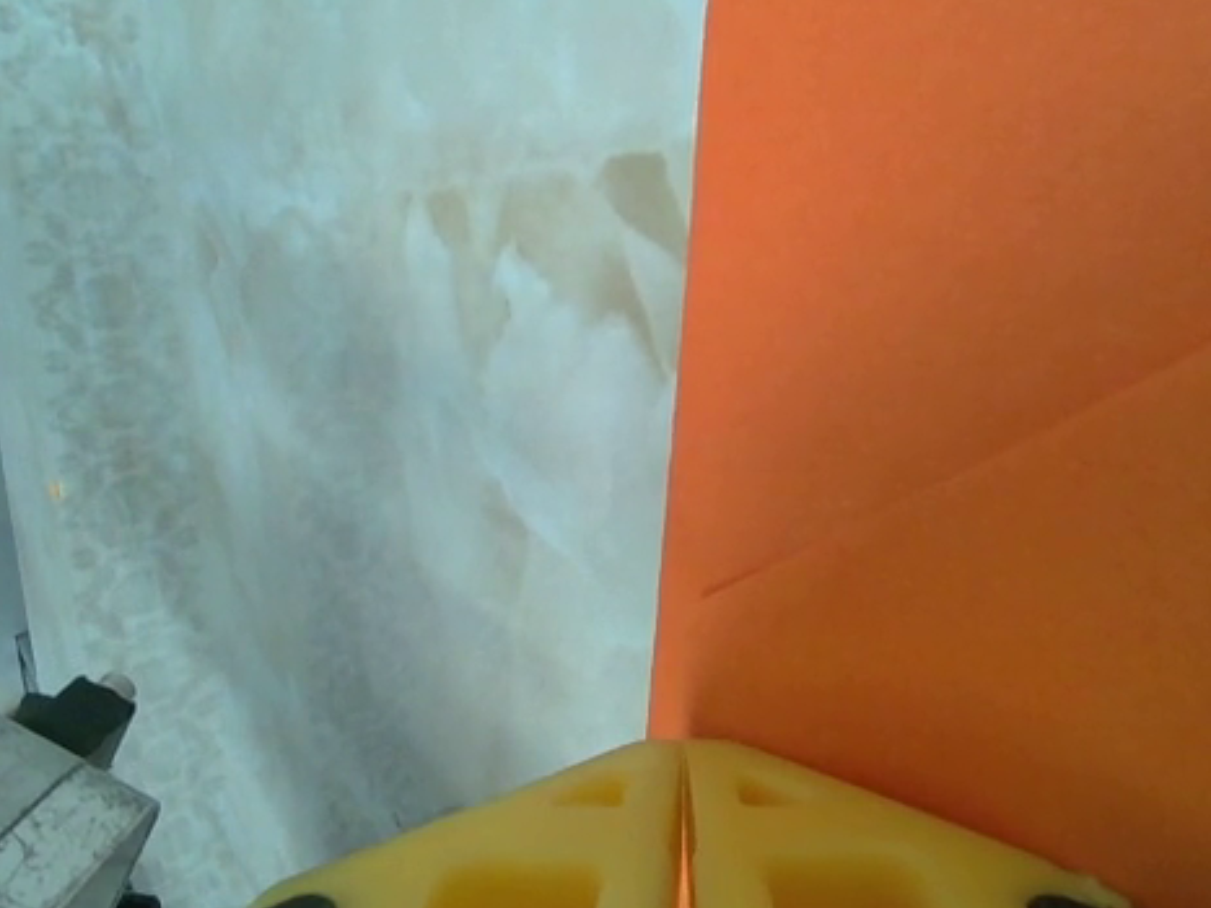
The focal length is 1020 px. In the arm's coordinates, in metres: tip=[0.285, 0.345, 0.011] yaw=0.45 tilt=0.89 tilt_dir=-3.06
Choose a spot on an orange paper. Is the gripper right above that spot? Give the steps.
Orange paper: at (1098, 289)
Spot straight below the gripper: (728, 769)
Offset right in the image ≈ 0.036 m
Offset up in the image ≈ 0.047 m
Image right, in the arm's axes = (cos(yaw), sin(yaw)) = (cos(0.45), sin(0.45)) = (0.900, 0.435)
Image up, in the arm's axes = (-sin(yaw), cos(yaw)) = (-0.435, 0.900)
Move = offset right × image right + offset up × image up = 0.036 × (0.900, 0.435) + 0.047 × (-0.435, 0.900) = (0.012, 0.058) m
Goal = tip + move = (0.285, 0.345) + (0.012, 0.058) = (0.297, 0.403) m
Distance to move = √(0.012² + 0.058²) = 0.059 m
Lined up (within 0.02 m)? 0.059 ≥ 0.02, so no
